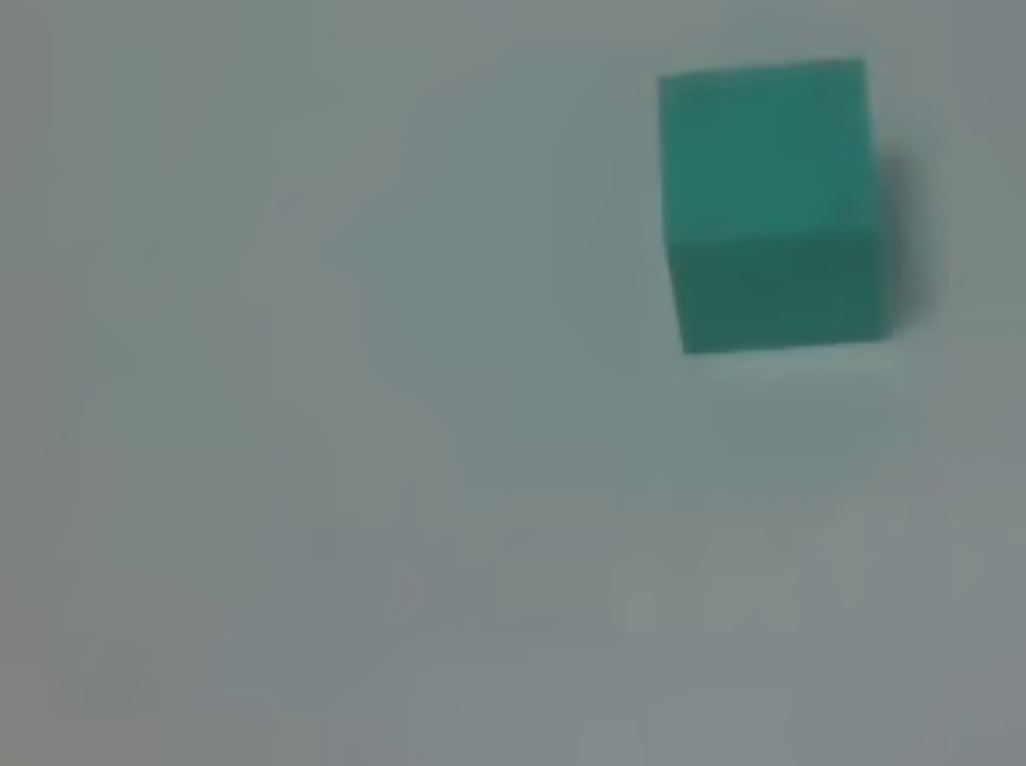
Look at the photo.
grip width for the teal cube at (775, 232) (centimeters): 4.0
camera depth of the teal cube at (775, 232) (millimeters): 389
